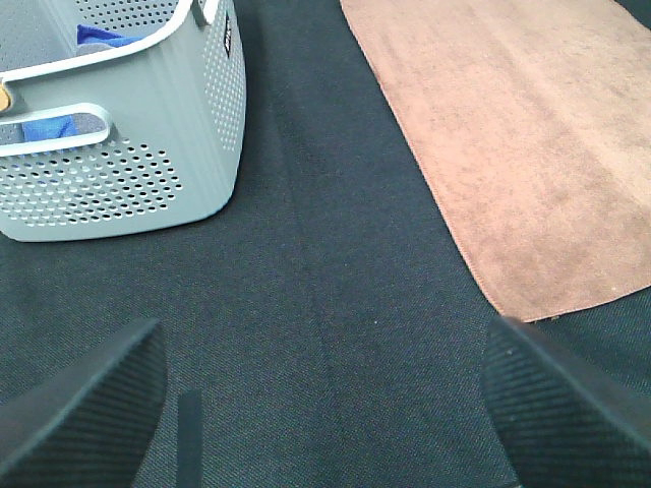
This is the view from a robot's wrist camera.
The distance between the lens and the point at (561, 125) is 517 millimeters.
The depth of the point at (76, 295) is 446 millimeters.
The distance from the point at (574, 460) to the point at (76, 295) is 446 millimeters.
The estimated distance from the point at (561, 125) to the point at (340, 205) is 245 millimeters.
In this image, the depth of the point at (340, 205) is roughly 480 millimeters.
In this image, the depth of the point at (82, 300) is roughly 442 millimeters.
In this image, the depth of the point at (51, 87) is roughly 340 millimeters.
